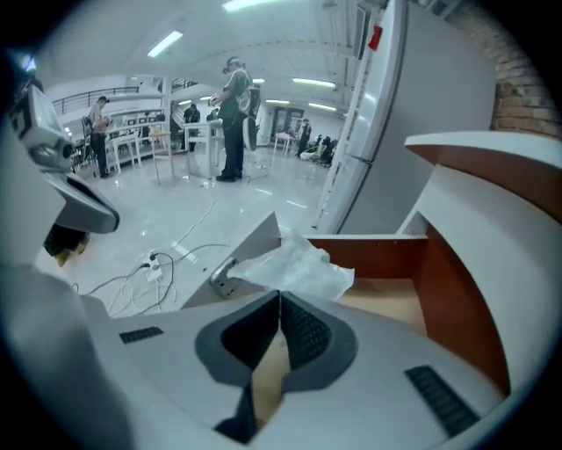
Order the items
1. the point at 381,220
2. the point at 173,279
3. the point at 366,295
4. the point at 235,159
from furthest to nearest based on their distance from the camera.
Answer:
1. the point at 235,159
2. the point at 173,279
3. the point at 381,220
4. the point at 366,295

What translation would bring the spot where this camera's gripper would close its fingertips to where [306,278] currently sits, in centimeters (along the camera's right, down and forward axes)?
(3.0, -0.2, 2.0)

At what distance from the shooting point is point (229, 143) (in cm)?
145.7

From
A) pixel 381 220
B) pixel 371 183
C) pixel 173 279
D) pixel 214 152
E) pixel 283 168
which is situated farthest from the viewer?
pixel 283 168

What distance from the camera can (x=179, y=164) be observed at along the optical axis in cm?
222.3

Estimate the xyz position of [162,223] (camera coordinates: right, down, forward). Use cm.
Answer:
(-105.7, -2.5, 92.1)

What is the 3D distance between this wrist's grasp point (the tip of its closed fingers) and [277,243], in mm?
155

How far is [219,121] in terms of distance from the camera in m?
1.39

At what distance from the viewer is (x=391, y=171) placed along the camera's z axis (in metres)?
0.38

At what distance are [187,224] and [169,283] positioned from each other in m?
0.55

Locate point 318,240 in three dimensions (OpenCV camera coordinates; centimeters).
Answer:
(6.0, 2.4, 22.4)

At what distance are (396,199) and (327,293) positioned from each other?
0.53 metres

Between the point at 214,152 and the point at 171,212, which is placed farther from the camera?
the point at 214,152

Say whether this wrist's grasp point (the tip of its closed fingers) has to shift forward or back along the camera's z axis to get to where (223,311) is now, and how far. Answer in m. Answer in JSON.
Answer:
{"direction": "back", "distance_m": 0.035}

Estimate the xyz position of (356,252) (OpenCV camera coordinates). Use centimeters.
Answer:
(12.6, 4.5, 20.9)

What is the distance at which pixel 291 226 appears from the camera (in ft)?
3.97

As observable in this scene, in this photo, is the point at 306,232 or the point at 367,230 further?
the point at 306,232

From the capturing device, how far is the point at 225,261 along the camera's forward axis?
14.4 cm

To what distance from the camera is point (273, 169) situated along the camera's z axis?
2.78 m

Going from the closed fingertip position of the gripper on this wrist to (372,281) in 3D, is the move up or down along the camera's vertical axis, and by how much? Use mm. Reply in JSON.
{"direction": "down", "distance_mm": 53}

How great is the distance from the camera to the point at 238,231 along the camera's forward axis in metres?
1.03

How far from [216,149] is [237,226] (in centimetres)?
198.1

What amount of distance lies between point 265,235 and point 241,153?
1801 millimetres

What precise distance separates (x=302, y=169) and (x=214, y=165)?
2.13 metres

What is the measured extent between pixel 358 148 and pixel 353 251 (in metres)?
0.45

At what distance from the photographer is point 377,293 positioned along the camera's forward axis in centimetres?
19.6

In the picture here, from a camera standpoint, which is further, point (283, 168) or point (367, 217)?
point (283, 168)
